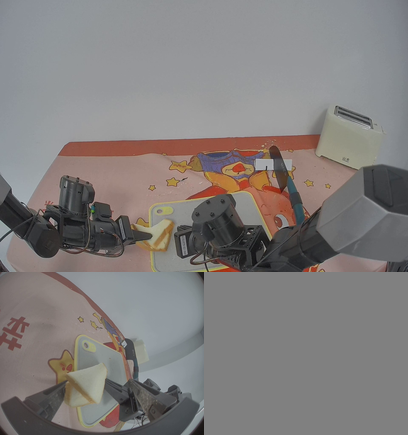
Give me the depth of pixel <122, 312>.
(1) 74.3 cm (2) 35.9 cm
(2)
Give me the depth of pixel <122, 317>.
(1) 69.2 cm (2) 39.6 cm (3) 13.0 cm (4) 22.7 cm
(2)
Give me the depth of pixel <130, 296>.
(1) 38.1 cm (2) 16.7 cm (3) 11.0 cm (4) 25.2 cm
(4)
Give me the depth of pixel <132, 301>.
(1) 108.6 cm (2) 27.7 cm (3) 54.9 cm (4) 14.0 cm
(2)
Give me the depth of pixel <132, 313>.
(1) 18.8 cm (2) 36.3 cm
(2)
Give me the depth of pixel <131, 393>.
(1) 11.3 cm (2) 6.1 cm (3) 38.9 cm (4) 21.0 cm
(1)
Work out how far pixel <140, 330> is from the camera's viewpoint.
(1) 16.5 cm (2) 51.9 cm (3) 29.3 cm
(2)
